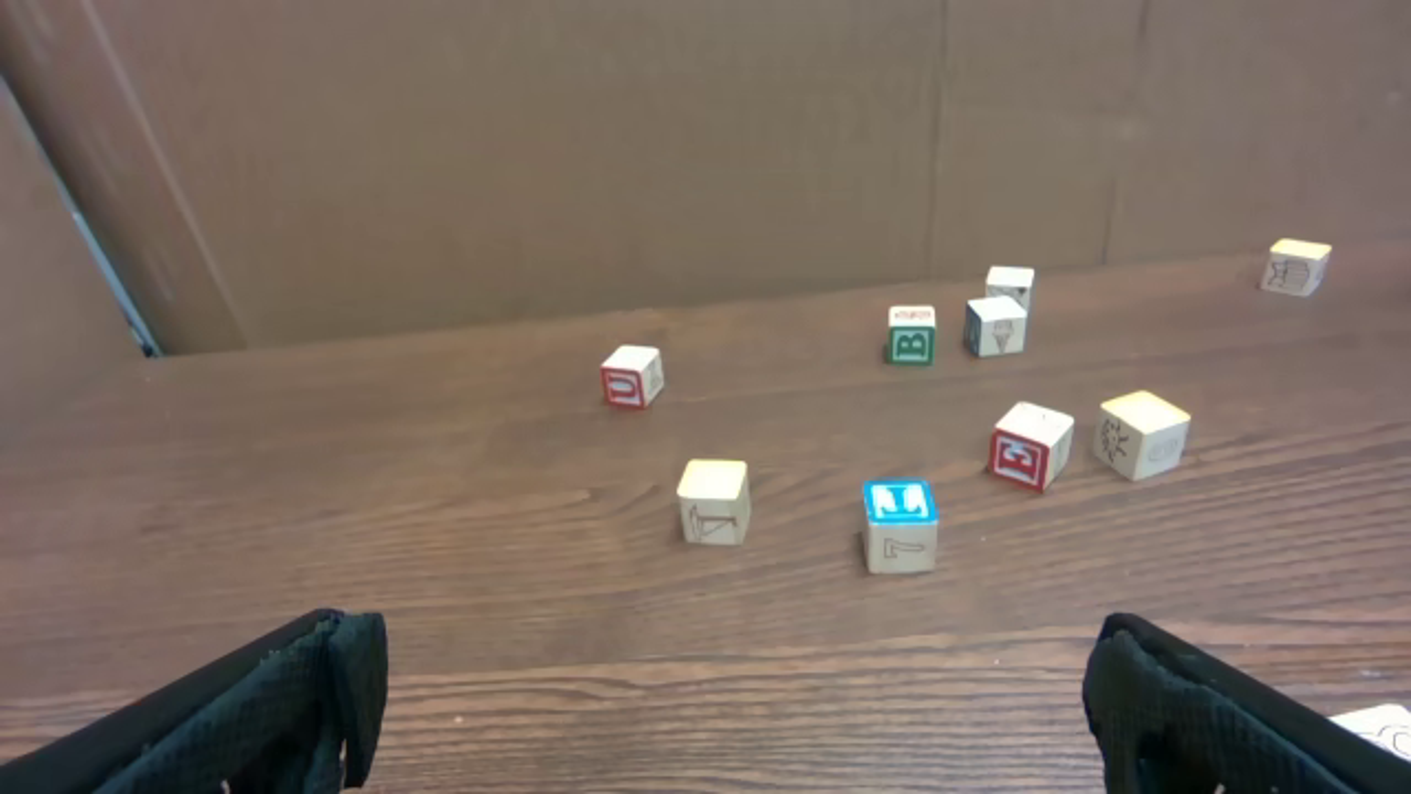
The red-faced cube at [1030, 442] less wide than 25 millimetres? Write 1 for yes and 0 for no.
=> 0
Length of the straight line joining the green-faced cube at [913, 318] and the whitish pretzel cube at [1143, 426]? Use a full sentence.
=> Measured in 3D, the distance from the green-faced cube at [913, 318] to the whitish pretzel cube at [1143, 426] is 162 millimetres.
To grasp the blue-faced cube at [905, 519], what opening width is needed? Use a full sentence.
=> The true width of the blue-faced cube at [905, 519] is 29 millimetres.
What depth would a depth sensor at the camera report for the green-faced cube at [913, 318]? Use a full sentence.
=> Looking through the camera, the green-faced cube at [913, 318] is about 476 millimetres away.
